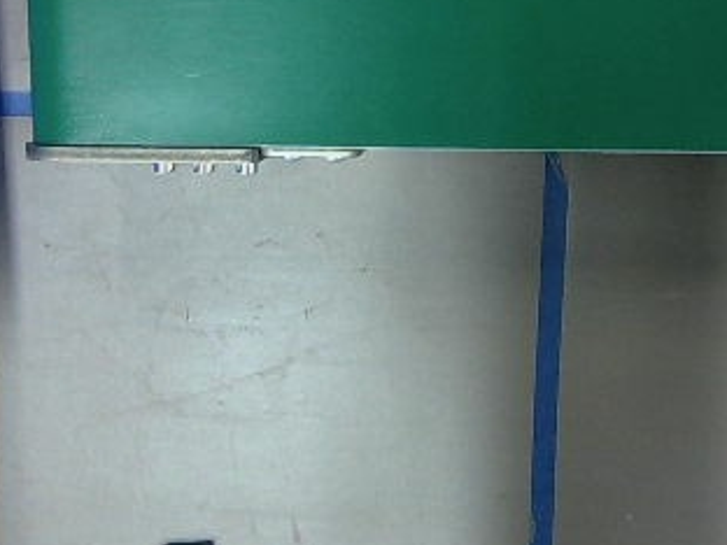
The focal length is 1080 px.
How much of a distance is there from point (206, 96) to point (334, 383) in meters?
0.147

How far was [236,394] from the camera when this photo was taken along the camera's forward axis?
0.469 metres

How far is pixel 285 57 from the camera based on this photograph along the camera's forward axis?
36.6 cm

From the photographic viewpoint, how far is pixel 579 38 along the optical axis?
356mm

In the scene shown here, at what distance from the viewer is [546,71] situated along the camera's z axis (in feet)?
1.178

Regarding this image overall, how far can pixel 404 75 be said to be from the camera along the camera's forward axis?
364 millimetres

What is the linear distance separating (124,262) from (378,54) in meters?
0.157

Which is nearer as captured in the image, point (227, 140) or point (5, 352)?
point (227, 140)

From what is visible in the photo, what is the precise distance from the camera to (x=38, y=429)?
1.574 ft

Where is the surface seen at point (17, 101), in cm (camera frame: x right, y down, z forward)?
(-13.9, -7.0, 44.8)

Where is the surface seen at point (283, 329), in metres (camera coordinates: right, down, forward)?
(-0.033, 0.023, 0.461)

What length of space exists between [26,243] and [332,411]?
144mm

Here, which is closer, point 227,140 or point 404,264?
point 227,140

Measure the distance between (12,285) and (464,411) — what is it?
19.5 centimetres

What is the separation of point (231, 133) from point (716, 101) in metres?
0.166

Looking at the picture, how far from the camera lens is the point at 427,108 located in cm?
36.5

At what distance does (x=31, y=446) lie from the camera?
0.482 metres

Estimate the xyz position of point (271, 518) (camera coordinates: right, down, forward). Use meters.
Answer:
(-0.038, 0.104, 0.480)

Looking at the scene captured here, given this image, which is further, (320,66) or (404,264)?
(404,264)

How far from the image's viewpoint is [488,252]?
17.58 inches

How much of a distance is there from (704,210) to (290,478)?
8.21 inches
